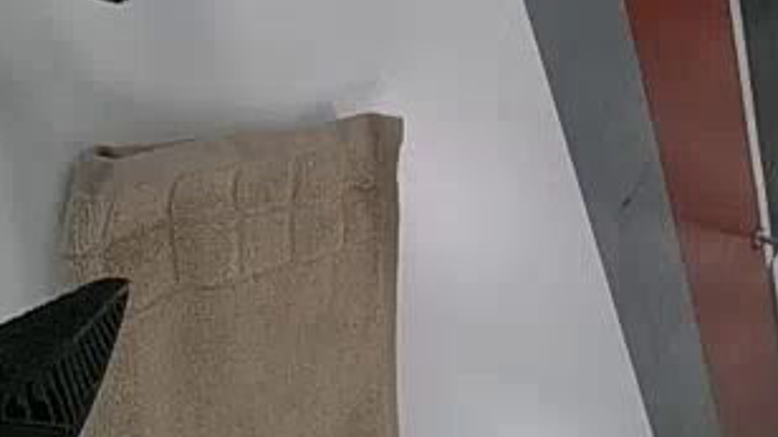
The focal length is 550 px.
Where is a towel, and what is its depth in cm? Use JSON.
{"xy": [243, 223], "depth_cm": 25.4}
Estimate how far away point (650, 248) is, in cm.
224.5
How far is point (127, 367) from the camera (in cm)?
23.2
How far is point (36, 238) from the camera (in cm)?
21.6
